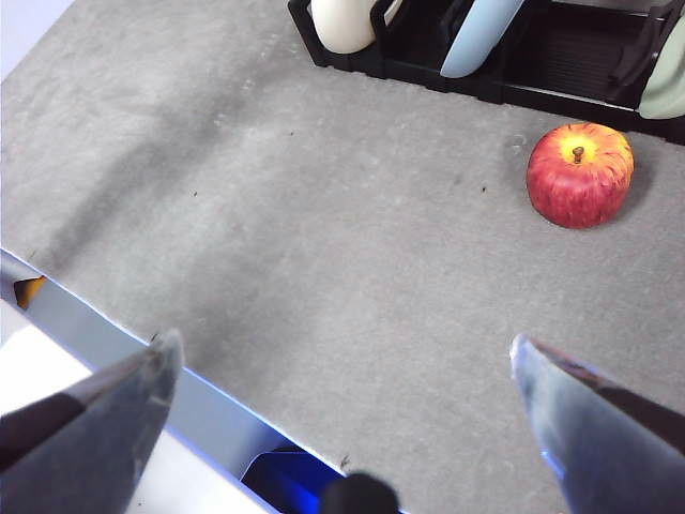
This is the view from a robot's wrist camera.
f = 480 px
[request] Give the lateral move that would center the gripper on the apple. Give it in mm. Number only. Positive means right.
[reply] 158
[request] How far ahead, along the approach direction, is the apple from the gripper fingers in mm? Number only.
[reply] 214
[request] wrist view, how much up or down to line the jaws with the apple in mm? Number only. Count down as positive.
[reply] -10
